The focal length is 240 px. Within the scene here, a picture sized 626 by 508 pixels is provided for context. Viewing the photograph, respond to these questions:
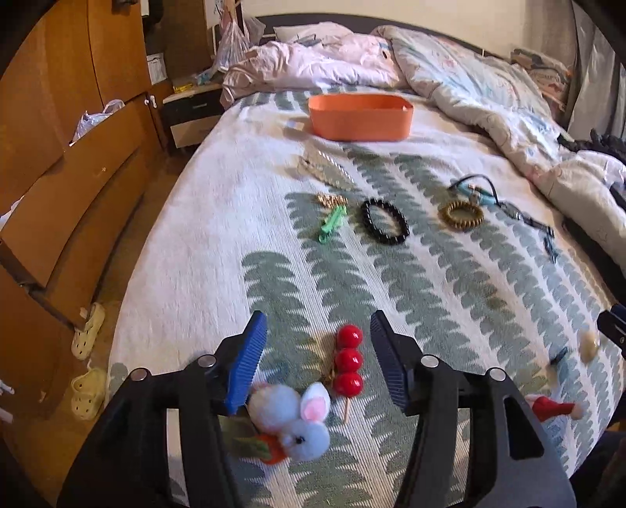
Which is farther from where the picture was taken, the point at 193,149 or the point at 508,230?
the point at 193,149

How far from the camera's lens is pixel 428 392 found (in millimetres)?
57

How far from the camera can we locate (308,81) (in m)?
0.680

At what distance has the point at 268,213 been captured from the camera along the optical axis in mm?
275

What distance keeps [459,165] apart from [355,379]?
1.247 ft

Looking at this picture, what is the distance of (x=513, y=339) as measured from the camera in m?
0.158

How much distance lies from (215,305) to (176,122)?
1527 mm

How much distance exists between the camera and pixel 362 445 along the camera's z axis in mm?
125

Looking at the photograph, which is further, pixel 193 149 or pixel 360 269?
pixel 193 149

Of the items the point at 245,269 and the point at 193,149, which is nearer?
the point at 245,269

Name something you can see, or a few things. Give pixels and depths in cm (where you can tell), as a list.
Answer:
- gold coil hair tie [462,215]
- black bead bracelet [385,221]
- grey bunny pom-pom charm [297,422]: 11.3 cm
- red-and-white charm [552,408]
- red three-bead stick [349,360]: 15.4 cm
- wooden wardrobe [59,156]

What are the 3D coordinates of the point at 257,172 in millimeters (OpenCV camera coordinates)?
(-82, -118, 329)

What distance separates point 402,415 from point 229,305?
164 millimetres

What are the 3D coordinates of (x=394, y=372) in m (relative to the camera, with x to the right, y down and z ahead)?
(0.028, 0.041, 0.074)

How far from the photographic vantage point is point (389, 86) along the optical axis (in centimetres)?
76.0

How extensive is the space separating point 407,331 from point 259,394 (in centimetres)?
12.6

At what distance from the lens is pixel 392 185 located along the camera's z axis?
32.4cm

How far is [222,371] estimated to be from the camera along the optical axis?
7.0 centimetres
